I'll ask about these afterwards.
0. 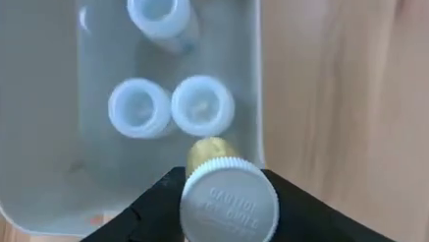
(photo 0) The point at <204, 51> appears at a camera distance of 23.5 cm.
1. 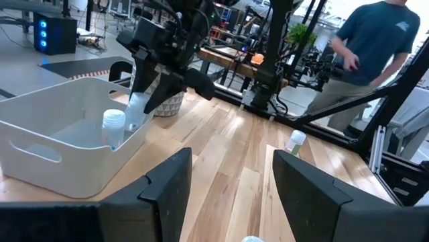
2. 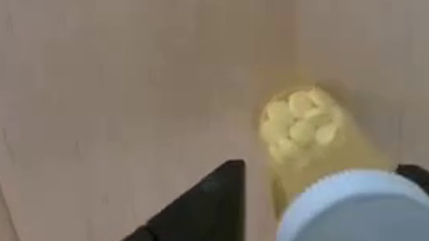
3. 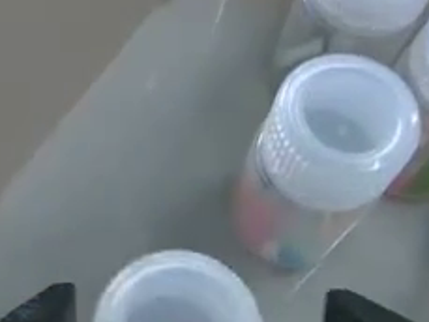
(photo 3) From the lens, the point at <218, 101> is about 21.6 cm away.
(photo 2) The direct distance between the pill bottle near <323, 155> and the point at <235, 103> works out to 2.8 cm.
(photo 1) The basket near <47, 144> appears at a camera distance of 23.0 cm.
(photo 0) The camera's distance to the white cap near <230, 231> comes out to 7.8 cm.
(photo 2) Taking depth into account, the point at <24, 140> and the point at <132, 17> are 4.0 cm apart.
